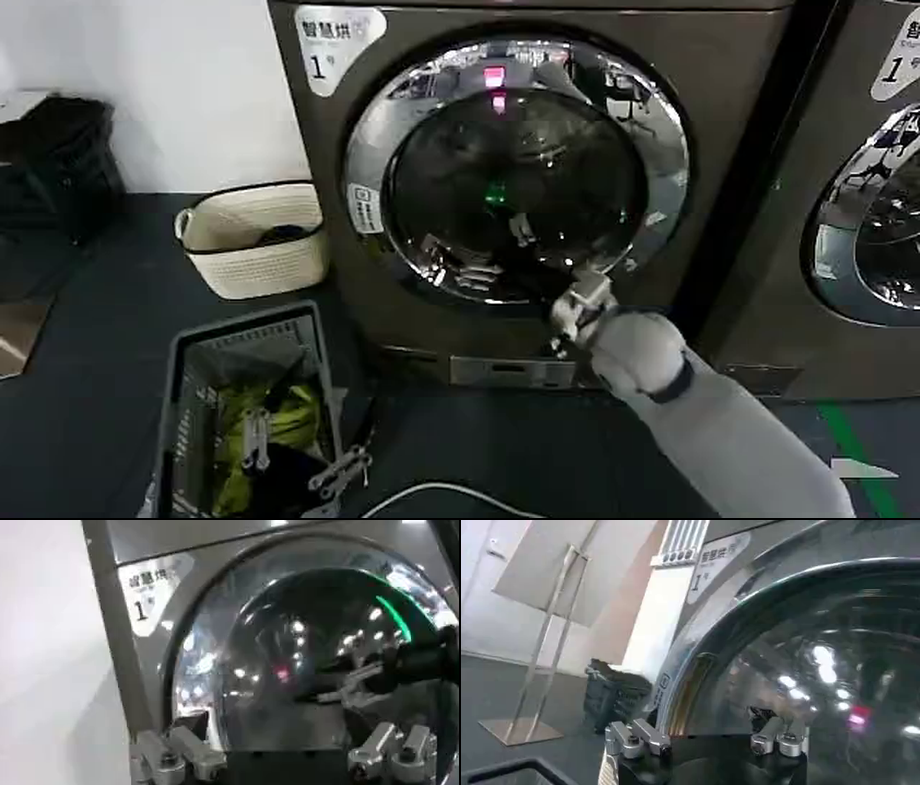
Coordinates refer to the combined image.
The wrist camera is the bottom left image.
Identify the one closer to the camera: point column 378, row 680 or point column 324, row 637. Reply in plain English. Comparing how far point column 378, row 680 and point column 324, row 637 are from the camera, the nearer is point column 378, row 680.
Which object has the greater depth, point column 245, row 628 or point column 29, row 702? Reply in plain English. Comparing point column 245, row 628 with point column 29, row 702, the object at greater depth is point column 29, row 702.
Range to the dryer door near column 317, row 636? Reply in plain English. Along the camera's viewing axis, the dryer door near column 317, row 636 is 60.8 centimetres out.
Is point column 167, row 674 less than 80 centimetres out from the lens? yep
How far is point column 130, row 552 from where the picture was taken? Reply in plain English. In this image, the depth of point column 130, row 552 is roughly 58.5 centimetres.
